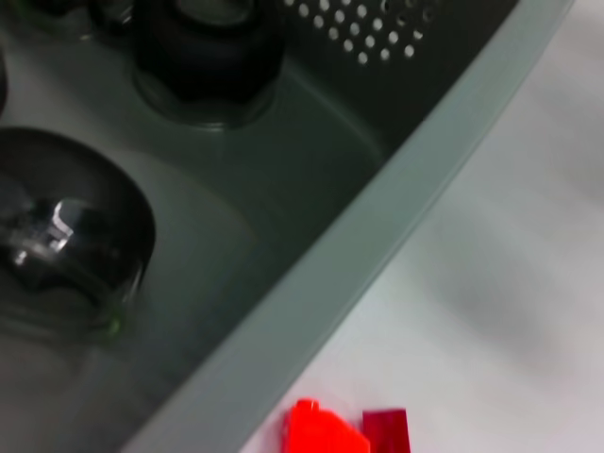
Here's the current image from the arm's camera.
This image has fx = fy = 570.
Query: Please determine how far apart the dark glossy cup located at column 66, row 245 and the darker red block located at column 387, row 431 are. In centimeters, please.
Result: It's about 13.9 centimeters.
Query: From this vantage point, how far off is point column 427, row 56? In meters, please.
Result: Roughly 0.264 meters.
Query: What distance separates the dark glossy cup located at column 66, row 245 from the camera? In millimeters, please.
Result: The depth is 169 millimeters.
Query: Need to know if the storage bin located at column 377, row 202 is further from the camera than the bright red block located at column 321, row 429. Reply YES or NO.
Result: NO
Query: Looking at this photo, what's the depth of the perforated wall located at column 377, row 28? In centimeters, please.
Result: 27.5 centimeters, roughly.
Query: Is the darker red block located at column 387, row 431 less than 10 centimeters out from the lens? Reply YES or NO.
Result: NO
